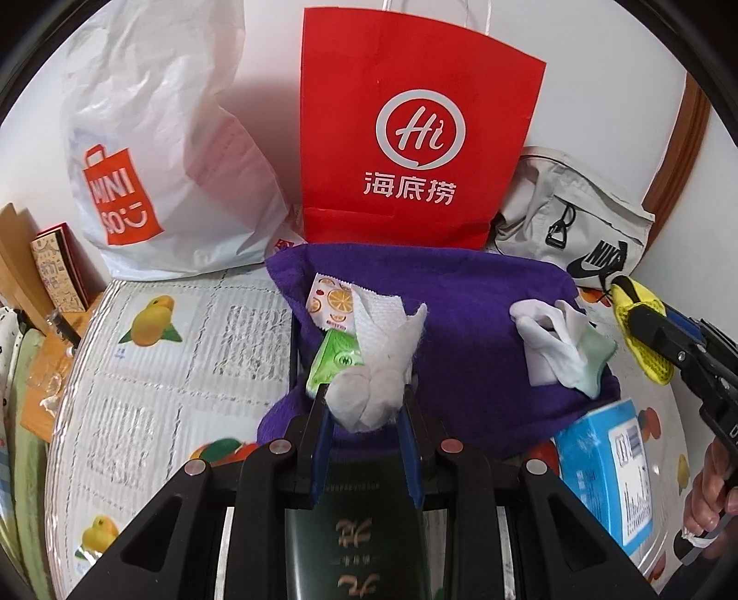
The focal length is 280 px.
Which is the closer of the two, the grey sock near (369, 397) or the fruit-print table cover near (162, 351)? grey sock
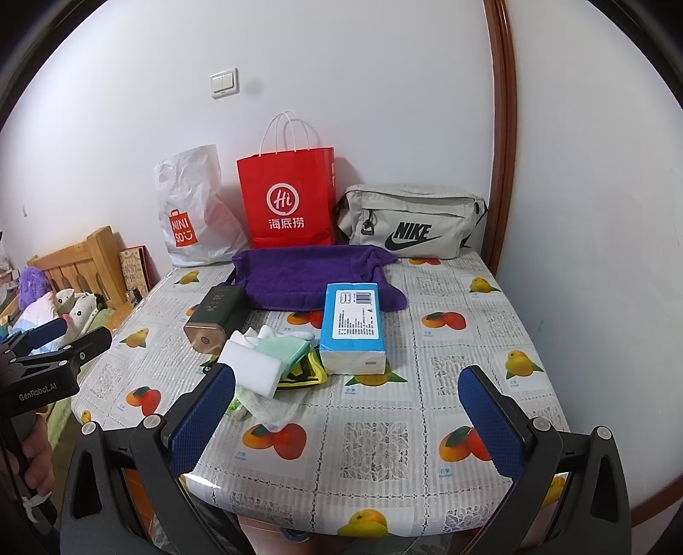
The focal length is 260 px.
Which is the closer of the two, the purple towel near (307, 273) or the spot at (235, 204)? purple towel near (307, 273)
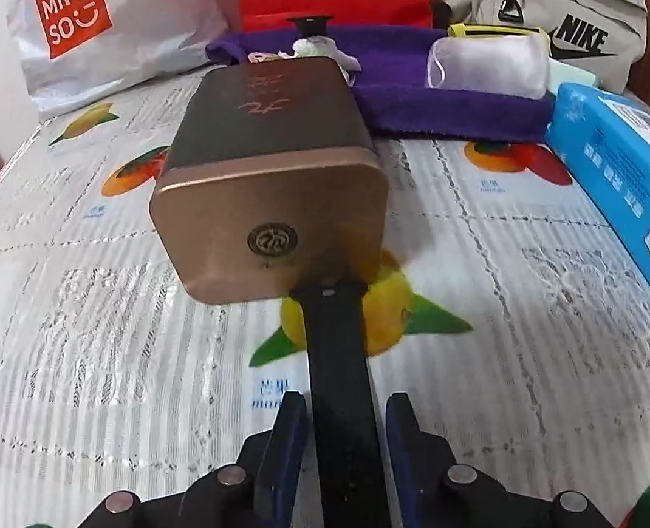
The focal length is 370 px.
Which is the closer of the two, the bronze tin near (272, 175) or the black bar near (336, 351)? bronze tin
